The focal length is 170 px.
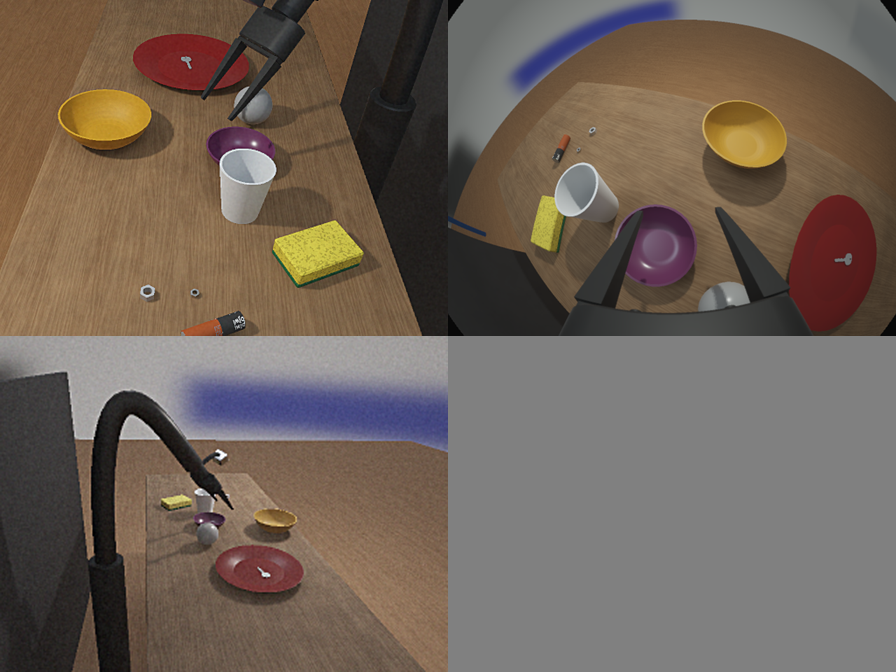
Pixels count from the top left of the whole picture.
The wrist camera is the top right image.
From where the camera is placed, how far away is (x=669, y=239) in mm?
217

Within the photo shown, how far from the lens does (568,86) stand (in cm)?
200.4

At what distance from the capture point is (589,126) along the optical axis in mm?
372

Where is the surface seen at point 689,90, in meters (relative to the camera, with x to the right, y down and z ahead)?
(0.161, -0.696, 1.380)

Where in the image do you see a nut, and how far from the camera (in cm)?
(593, 131), 34.6 cm

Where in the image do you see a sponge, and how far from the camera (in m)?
[548,225], 0.226 m

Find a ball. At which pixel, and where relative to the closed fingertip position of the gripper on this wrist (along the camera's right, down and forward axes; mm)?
(723, 296), offset (46, 89, -27)

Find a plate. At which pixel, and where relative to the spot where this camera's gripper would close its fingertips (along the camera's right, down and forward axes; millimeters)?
(821, 257), offset (222, 95, 0)

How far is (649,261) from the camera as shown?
205 mm

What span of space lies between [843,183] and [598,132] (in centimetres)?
54.2

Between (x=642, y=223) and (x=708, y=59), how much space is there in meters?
2.076

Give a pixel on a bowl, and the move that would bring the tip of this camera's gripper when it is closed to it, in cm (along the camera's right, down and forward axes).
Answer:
(660, 246), offset (-2.2, 6.8, 5.8)

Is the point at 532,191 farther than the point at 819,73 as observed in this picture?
No

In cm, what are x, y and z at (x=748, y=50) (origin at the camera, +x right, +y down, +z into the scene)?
(108.2, -165.5, 176.3)

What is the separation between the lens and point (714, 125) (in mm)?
283

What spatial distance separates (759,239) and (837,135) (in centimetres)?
157.0

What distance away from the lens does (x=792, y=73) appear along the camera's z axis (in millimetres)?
1406

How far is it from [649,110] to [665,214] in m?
0.242

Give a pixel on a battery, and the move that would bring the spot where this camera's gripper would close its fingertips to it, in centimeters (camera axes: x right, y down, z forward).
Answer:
(561, 148), offset (-26.7, -8.7, 17.3)

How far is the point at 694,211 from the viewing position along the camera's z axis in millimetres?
236

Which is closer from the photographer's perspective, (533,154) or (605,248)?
(605,248)

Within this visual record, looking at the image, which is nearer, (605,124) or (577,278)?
(577,278)

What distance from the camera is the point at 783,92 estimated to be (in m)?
1.245
